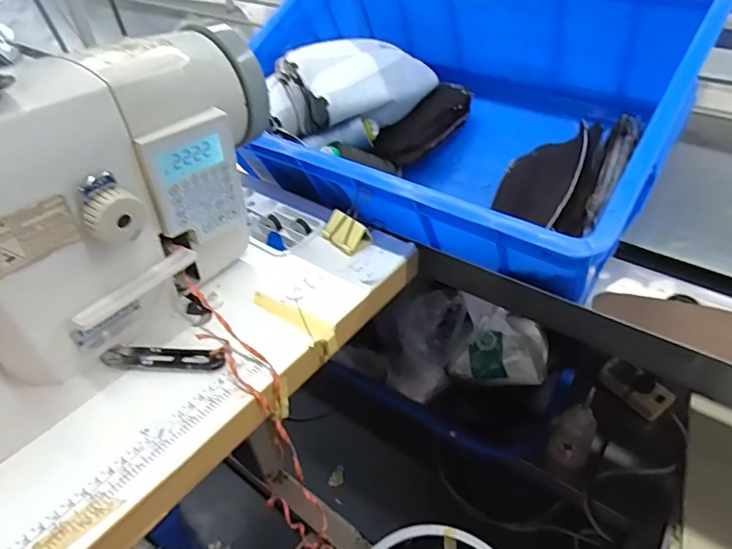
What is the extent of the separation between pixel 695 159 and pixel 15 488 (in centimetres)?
75.2

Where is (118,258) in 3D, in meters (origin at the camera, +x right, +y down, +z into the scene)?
(-0.203, -0.013, 0.410)

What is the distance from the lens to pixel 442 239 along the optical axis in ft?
1.833

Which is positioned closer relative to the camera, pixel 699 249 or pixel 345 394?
pixel 699 249

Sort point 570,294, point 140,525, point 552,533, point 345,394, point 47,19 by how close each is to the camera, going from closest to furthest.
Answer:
1. point 140,525
2. point 570,294
3. point 47,19
4. point 552,533
5. point 345,394

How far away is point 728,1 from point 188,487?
2.131ft

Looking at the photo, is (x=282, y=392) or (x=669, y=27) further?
(x=669, y=27)

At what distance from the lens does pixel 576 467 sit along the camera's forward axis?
0.838 m

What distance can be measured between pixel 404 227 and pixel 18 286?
0.358 m

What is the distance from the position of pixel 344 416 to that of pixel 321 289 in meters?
0.763

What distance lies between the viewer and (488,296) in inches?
29.95

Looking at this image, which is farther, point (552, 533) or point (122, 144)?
point (552, 533)

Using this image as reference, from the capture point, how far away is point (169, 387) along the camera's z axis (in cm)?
40.7

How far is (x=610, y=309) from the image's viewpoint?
578 millimetres

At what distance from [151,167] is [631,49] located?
0.568 meters

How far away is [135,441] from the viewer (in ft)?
1.226

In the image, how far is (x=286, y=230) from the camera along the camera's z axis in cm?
58.1

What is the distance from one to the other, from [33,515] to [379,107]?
0.568 meters

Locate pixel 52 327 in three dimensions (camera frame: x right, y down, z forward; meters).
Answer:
(-0.242, 0.041, 0.386)

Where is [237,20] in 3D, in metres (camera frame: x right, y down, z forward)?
(-0.287, -0.569, 1.121)

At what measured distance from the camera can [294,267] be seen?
51.9 cm

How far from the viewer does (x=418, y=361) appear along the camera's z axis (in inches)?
31.03

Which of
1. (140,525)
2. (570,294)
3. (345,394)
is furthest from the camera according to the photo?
(345,394)
